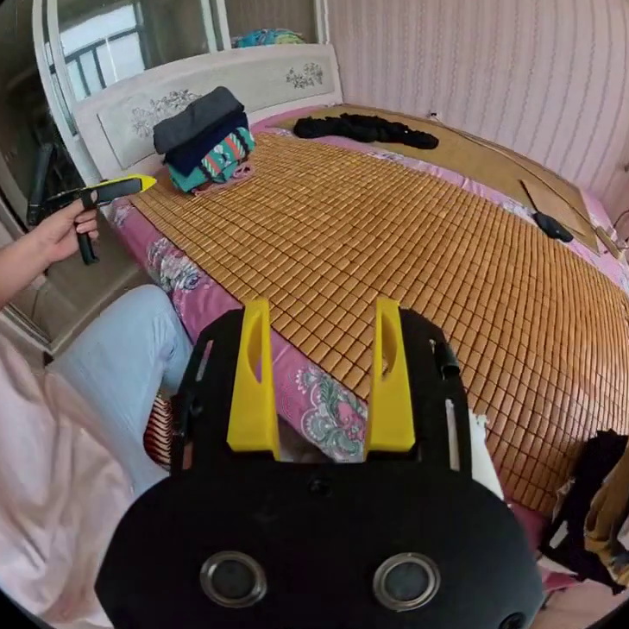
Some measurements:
Okay, the spot at pixel <221, 412> versus the spot at pixel <375, 210>: which one's closer to the camera? -> spot at pixel <221, 412>
With the spot at pixel <525, 286> as zero, what's the depth of the spot at pixel <303, 112> in inches? Leave out the unit. -> 34.4
Can you measure the spot at pixel <509, 126> to the spot at pixel <221, 412> in inches? Leave out the unit. -> 82.2
